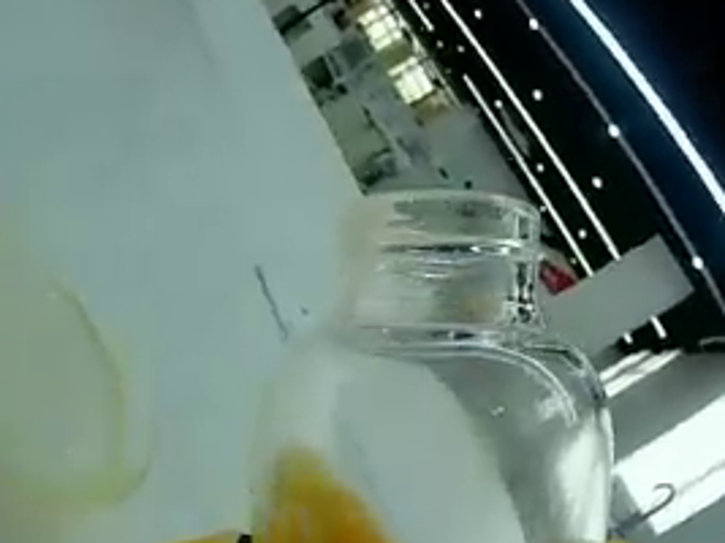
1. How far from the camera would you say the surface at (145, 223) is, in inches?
From the viewpoint of this photo, the surface at (145, 223) is 11.0 inches away.
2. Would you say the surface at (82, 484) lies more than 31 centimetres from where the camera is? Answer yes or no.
No
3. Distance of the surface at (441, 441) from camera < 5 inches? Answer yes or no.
Yes
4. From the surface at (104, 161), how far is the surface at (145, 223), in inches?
The straight-line distance between the surface at (104, 161) and the surface at (145, 223) is 1.5 inches.
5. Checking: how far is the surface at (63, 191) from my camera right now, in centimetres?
The camera is separated from the surface at (63, 191) by 22.5 centimetres.
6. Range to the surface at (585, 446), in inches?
In camera coordinates, the surface at (585, 446) has a depth of 3.3 inches.
